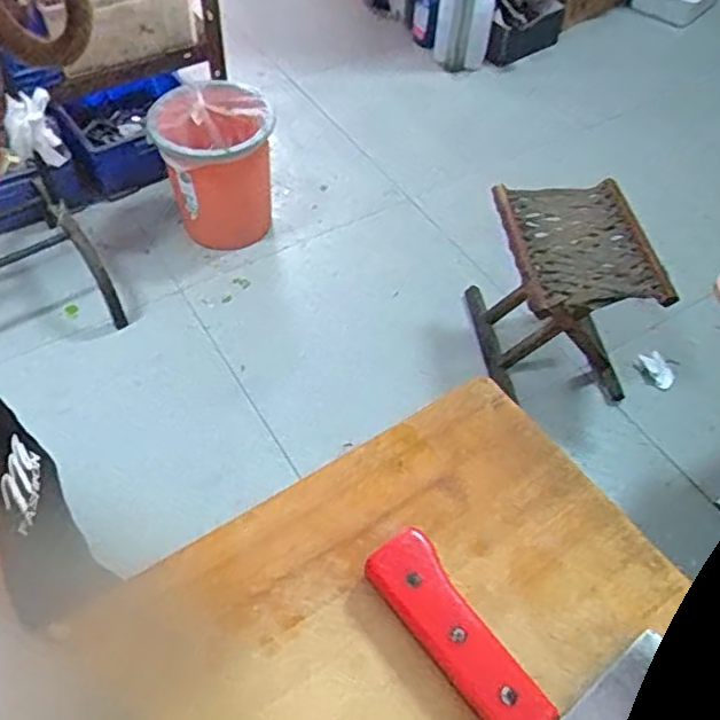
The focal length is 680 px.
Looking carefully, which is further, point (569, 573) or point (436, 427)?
point (436, 427)

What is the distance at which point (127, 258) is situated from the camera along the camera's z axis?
1.47 metres

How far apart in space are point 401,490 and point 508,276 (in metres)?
1.17

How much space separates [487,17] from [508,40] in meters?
0.25

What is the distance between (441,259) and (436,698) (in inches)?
50.96

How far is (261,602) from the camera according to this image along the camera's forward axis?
31.4cm

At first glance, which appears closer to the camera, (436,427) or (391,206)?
(436,427)

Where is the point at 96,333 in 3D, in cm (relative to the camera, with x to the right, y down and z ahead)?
(-51.5, -5.3, 134.0)

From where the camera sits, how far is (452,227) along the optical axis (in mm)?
1585

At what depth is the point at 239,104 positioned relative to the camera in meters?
1.34

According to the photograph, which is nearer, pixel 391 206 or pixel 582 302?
pixel 582 302

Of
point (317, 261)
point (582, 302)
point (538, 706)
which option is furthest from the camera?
point (317, 261)

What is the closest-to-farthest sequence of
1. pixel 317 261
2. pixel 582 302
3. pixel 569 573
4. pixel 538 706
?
pixel 538 706 → pixel 569 573 → pixel 582 302 → pixel 317 261

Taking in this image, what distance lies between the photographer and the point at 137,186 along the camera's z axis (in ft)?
4.97

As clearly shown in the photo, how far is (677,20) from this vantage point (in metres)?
2.18

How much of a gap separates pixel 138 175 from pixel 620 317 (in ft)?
3.55

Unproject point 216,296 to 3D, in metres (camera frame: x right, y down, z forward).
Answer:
(-0.292, -0.129, 1.390)

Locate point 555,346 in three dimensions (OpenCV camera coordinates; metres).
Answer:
(0.374, -0.025, 1.310)

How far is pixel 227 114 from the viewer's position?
135.5 cm

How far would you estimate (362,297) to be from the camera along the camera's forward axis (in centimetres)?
144.1

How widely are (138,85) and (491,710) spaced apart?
1694mm

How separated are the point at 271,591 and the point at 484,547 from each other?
0.10m

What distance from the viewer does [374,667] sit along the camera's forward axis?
0.983 feet
